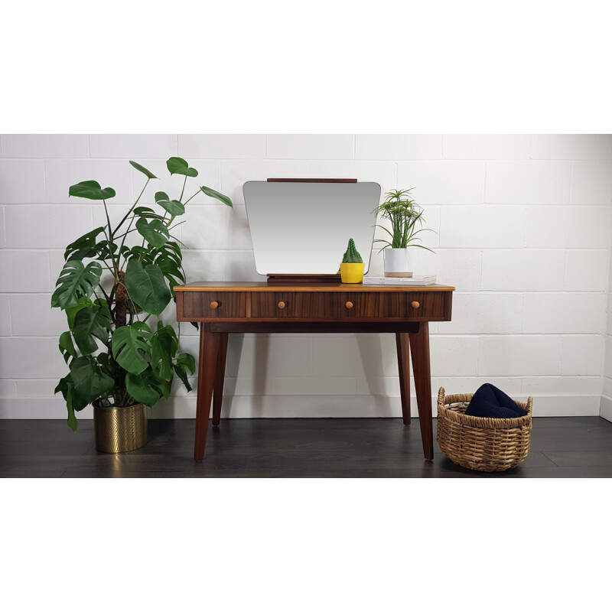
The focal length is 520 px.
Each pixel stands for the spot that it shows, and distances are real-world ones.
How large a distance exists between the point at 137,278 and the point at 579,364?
92.0 inches

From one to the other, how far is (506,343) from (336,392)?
95 centimetres

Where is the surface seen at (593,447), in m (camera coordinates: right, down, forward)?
(1.30, 0.64, 2.36)

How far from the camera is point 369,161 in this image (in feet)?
8.83

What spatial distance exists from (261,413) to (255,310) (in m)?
0.87

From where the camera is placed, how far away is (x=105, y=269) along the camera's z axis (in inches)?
105

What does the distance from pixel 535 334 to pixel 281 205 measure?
1.53 meters

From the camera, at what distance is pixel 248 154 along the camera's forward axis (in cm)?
267

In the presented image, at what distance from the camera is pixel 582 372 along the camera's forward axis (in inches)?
112

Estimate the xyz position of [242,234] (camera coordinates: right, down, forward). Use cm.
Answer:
(-33, -37, 271)

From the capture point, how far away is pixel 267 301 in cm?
211

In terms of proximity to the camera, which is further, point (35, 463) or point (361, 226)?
point (361, 226)

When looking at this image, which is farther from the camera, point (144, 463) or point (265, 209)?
point (265, 209)

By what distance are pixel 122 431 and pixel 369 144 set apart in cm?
184

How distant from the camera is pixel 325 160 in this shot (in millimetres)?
2686

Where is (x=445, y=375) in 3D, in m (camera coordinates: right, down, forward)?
(0.75, 0.37, 2.81)

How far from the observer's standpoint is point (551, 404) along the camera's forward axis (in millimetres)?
2832

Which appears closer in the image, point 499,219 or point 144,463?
point 144,463

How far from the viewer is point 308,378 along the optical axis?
280 cm

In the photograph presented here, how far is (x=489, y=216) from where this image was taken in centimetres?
274

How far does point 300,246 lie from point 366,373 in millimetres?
778
